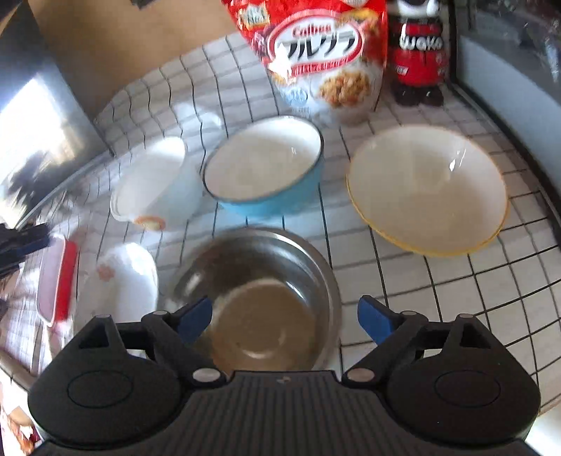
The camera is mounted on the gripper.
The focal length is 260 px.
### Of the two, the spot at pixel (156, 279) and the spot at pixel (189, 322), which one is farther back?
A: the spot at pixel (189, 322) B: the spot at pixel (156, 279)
B

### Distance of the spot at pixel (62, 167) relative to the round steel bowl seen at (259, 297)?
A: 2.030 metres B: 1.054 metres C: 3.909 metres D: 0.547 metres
D

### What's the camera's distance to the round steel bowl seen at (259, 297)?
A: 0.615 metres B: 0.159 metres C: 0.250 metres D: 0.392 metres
C

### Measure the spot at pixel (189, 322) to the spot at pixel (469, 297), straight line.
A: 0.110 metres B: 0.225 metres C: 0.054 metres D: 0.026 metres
B

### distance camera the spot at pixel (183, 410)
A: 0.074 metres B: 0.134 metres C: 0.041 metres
C

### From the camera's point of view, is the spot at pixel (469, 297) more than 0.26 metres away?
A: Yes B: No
B

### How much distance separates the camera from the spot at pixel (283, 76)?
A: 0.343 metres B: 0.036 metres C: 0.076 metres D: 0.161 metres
A

